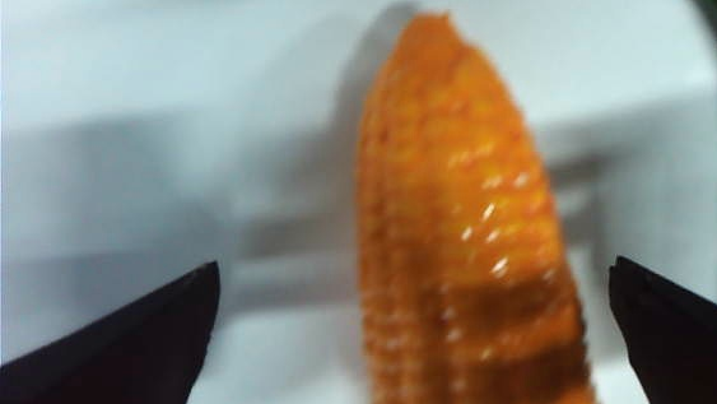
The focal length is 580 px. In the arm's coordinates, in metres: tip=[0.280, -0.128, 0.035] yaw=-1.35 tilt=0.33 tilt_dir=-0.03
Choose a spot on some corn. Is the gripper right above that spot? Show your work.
Corn: at (471, 291)
Going straight down, the gripper lands at: (416, 279)
Gap right in the image: about 0.008 m
Gap up in the image: about 0.003 m
Image right, in the arm's axes = (cos(yaw), sin(yaw)) = (cos(-1.35), sin(-1.35)) = (0.219, -0.976)
Image up, in the arm's axes = (-sin(yaw), cos(yaw)) = (0.976, 0.219)
Move = gap right * image right + gap up * image up = 0.008 * (0.219, -0.976) + 0.003 * (0.976, 0.219) = (0.005, -0.007) m
Target = tip + move = (0.280, -0.128) + (0.005, -0.007) = (0.285, -0.135) m
Length of the move = sqrt(0.005^2 + (-0.007)^2) = 0.009 m
Lined up (within 0.02 m)? 0.009 < 0.02, so yes
